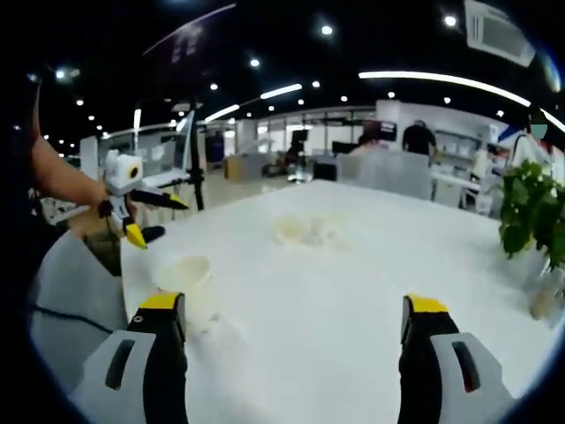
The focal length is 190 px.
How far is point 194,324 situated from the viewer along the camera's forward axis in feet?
0.707

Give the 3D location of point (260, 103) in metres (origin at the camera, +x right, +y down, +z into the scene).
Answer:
(-1.000, -3.656, 5.344)

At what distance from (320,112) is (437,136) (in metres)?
3.774

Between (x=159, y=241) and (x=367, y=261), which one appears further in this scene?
(x=159, y=241)

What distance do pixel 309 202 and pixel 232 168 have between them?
515.7cm

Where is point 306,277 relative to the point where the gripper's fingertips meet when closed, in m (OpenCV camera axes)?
(0.018, 0.063, 0.207)

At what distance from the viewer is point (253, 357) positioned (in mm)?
178

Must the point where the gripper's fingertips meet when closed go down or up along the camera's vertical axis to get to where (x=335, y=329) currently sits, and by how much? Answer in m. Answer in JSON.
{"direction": "down", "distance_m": 0.106}

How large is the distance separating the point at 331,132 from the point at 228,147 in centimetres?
342.6

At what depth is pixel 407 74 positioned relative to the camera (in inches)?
84.47

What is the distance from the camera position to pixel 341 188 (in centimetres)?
105.1

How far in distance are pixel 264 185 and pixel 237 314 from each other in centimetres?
471.9

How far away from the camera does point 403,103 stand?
367.5cm

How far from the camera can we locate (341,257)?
0.396 m

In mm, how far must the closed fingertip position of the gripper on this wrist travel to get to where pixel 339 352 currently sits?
141

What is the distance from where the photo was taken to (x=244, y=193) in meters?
4.147

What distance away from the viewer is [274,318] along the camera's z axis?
0.244 metres

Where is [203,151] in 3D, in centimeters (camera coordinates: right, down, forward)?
(-287.8, -206.8, 541.1)

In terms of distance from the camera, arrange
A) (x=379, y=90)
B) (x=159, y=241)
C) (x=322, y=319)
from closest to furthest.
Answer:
(x=322, y=319)
(x=159, y=241)
(x=379, y=90)

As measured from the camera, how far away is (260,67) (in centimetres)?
300.9

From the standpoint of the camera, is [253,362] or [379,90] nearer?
[253,362]

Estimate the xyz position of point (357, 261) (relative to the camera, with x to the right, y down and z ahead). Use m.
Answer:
(0.142, 0.103, 0.378)

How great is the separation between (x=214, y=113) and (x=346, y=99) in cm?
417.6

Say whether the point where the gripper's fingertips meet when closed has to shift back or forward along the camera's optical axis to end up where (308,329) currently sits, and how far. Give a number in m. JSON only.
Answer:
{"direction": "forward", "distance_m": 0.098}

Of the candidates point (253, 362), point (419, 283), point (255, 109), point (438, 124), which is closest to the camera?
point (253, 362)

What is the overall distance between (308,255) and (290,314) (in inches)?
6.72

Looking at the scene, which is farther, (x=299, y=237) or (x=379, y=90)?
(x=379, y=90)
